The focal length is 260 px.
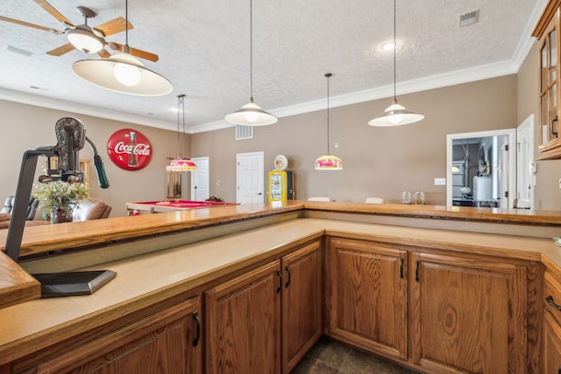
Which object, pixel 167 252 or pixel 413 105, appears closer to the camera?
pixel 167 252

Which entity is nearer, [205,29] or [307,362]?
[307,362]

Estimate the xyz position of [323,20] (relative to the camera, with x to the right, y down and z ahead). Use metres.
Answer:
(0.46, -1.77, 2.76)

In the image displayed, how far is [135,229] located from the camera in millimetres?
1336

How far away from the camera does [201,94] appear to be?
5.05m

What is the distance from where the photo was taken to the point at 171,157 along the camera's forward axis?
24.6 ft

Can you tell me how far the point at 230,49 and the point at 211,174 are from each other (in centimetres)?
451

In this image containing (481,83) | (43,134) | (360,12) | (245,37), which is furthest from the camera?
(43,134)

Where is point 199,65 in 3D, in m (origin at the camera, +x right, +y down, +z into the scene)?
(-1.18, -1.77, 3.85)

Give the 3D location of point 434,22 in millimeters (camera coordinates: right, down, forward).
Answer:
(1660, -1773, 2773)

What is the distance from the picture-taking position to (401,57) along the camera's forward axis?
3.54 meters

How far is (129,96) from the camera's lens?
524 centimetres

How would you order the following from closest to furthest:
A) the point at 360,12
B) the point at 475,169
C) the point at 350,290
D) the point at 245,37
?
the point at 350,290 < the point at 360,12 < the point at 245,37 < the point at 475,169

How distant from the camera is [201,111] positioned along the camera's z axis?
6264mm

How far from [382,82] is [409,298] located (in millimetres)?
3861

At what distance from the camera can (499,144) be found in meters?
4.93

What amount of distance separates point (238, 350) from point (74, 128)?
3.86 ft

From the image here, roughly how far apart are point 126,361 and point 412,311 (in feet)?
5.24

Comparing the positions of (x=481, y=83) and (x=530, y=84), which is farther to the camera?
(x=481, y=83)

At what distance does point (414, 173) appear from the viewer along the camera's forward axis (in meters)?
4.42

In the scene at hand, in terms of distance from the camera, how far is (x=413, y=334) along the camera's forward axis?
5.51 ft

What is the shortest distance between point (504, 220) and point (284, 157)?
4.38 meters

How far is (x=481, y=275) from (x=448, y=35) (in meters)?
2.88
